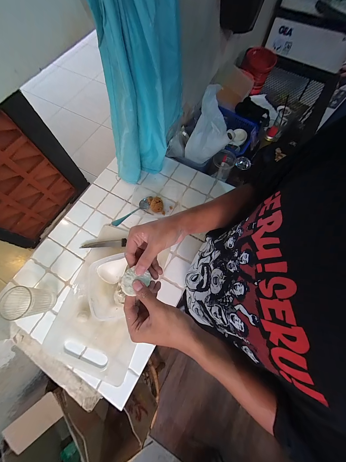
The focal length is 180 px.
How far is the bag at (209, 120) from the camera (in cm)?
68.4
